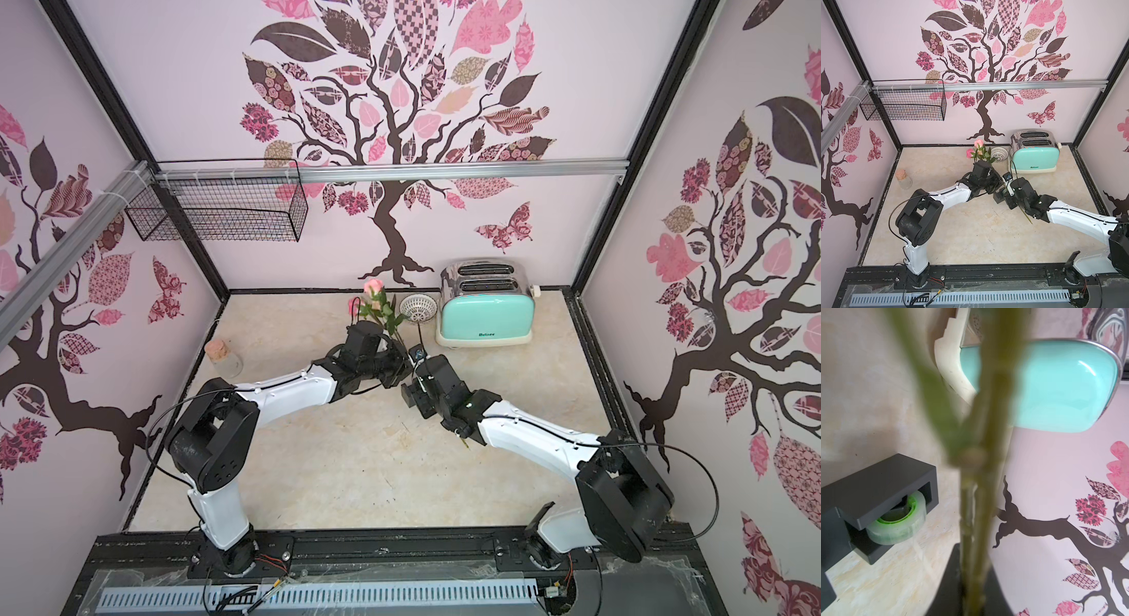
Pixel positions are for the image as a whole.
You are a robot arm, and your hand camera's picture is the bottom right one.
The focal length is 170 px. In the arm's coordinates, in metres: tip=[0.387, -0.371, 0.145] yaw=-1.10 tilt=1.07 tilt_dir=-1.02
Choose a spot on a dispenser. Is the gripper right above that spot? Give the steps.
Dispenser: at (846, 521)
Spot straight below the gripper: (882, 510)
Offset right in the picture ~ -0.016 m
Offset up in the picture ~ -0.007 m
Picture right, in the arm's axes = (cos(yaw), sin(yaw)) = (cos(-1.10), sin(-1.10)) = (0.454, -0.891)
Picture up, in the arm's axes = (-sin(yaw), cos(yaw)) = (0.891, 0.454)
Move = offset right * picture right + offset up * picture up = -0.016 * (0.454, -0.891) + (-0.007) * (0.891, 0.454) = (-0.014, 0.011) m
Target = tip + move = (0.387, -0.371) + (-0.014, 0.011) = (0.373, -0.360) m
Distance to move = sqrt((-0.014)**2 + 0.011**2) = 0.018 m
Lined up (within 0.02 m)? 0.018 < 0.02, so yes
